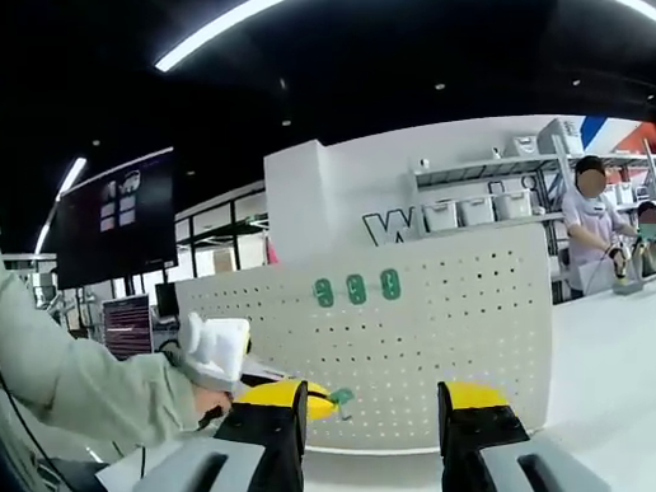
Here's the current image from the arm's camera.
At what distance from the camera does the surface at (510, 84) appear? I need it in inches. About 79.2 inches
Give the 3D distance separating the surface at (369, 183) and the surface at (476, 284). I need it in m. About 2.777 metres
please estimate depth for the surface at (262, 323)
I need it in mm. About 451 millimetres
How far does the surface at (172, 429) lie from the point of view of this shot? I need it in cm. About 19.6 centimetres
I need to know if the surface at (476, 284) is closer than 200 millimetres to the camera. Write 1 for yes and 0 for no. 0
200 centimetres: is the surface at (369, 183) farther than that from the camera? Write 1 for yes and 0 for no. 1
